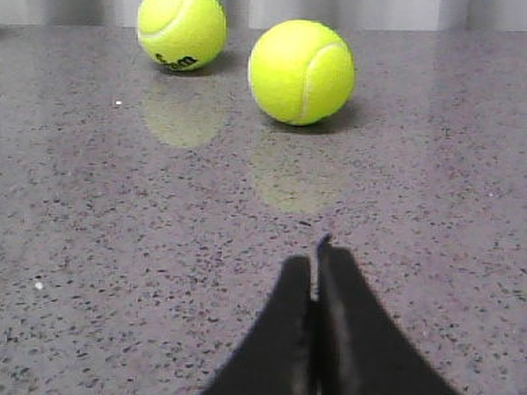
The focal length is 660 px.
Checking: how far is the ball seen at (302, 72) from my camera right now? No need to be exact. 40 centimetres
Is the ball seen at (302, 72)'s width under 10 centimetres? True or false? true
